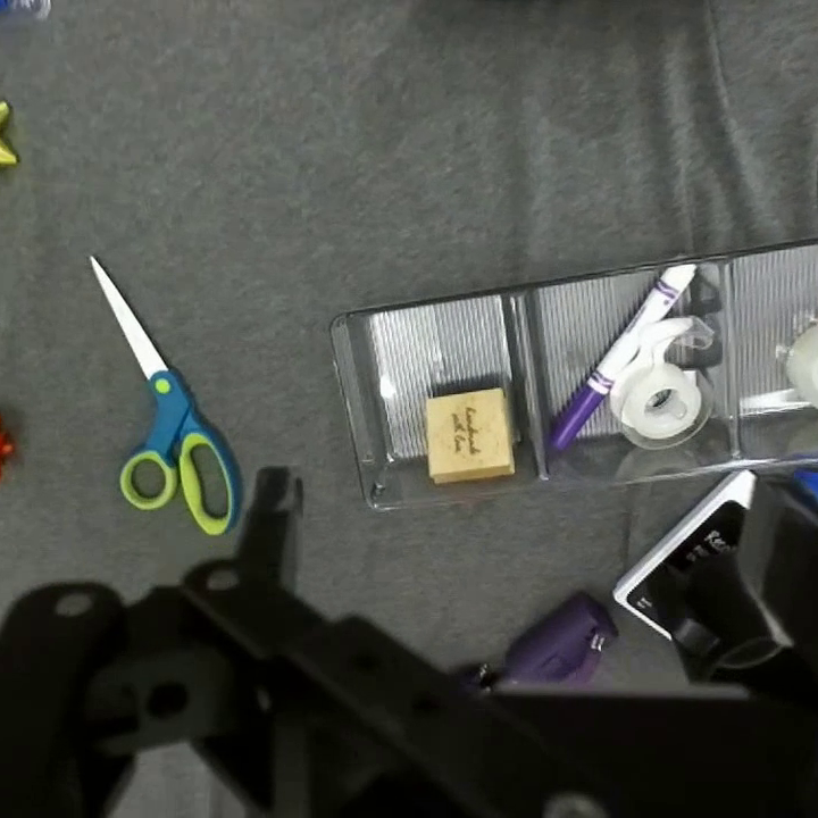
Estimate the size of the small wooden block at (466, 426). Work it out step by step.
Real size ≈ 5.6 cm
Edges: (462, 393), (473, 480)
Apparent size = √((473 - 462)² + (480 - 393)²) = 88 px
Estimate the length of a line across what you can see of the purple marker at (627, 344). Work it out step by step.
Real size ≈ 14.1 cm
Edges: (550, 448), (687, 264)
Apparent size = √((687 - 550)² + (448 - 264)²) = 229 px
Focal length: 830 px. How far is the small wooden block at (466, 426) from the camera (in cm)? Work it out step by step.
Depth = focal length × real size / apparent size = 830 × 5.6 / 88 = 52.8 cm
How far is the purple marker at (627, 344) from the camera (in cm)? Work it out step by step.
Depth = focal length × real size / apparent size = 830 × 14.1 / 229 = 51.1 cm
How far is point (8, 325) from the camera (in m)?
0.572
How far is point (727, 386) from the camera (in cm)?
52.7
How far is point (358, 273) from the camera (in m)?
0.532
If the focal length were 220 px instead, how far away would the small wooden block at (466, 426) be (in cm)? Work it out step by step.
Depth = focal length × real size / apparent size = 220 × 5.6 / 88 = 14.0 cm
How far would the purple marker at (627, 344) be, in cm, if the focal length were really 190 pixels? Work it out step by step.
Depth = focal length × real size / apparent size = 190 × 14.1 / 229 = 11.7 cm
